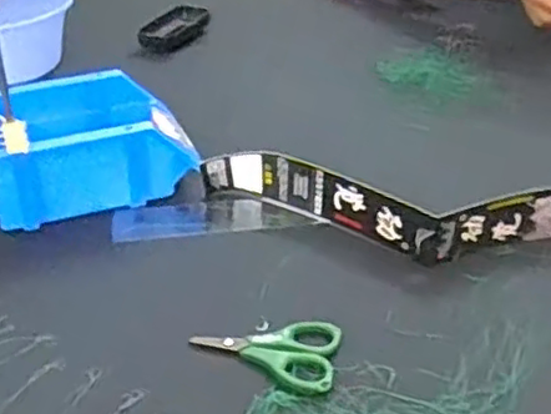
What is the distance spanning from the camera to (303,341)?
0.52 meters

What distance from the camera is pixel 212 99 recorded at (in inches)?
34.28

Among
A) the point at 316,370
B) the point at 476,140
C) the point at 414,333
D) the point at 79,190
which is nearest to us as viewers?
the point at 316,370

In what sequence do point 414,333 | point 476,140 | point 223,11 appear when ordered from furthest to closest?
point 223,11, point 476,140, point 414,333

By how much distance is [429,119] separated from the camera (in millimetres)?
852

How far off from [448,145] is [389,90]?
3.51 inches

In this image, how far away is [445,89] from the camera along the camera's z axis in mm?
860

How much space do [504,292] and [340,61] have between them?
43.3cm

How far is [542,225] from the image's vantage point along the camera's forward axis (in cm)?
62.0

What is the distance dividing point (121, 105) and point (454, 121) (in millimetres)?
362

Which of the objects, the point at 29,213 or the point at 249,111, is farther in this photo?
the point at 249,111

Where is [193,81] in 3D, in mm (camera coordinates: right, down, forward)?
(-94, -145, 891)

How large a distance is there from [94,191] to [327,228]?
194 mm

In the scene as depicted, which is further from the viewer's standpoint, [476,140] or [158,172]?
[476,140]

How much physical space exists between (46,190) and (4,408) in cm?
19.0

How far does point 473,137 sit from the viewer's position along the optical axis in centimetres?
84.7

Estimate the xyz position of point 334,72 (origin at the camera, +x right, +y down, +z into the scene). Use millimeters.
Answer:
(68, -155, 902)

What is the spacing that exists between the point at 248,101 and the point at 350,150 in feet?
0.42

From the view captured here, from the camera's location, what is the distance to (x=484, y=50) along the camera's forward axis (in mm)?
906

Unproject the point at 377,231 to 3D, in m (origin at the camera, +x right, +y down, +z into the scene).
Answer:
(0.079, 0.019, 0.611)

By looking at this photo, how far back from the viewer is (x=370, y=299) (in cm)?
59.0

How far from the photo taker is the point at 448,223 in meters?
0.58

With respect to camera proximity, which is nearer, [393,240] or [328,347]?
[328,347]
